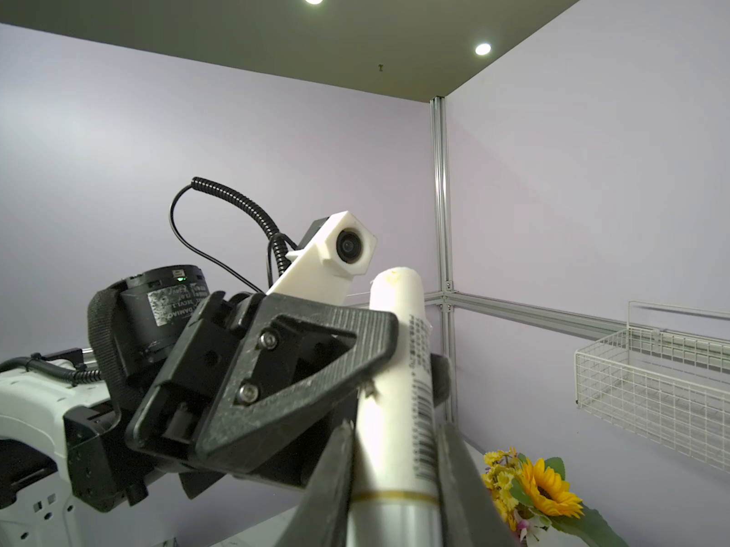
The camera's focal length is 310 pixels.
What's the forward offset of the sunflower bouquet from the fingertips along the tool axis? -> ~14.3 centimetres
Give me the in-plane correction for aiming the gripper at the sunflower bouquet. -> 16.5 centimetres to the right; 29.8 centimetres down
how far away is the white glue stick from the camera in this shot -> ~7.1 centimetres
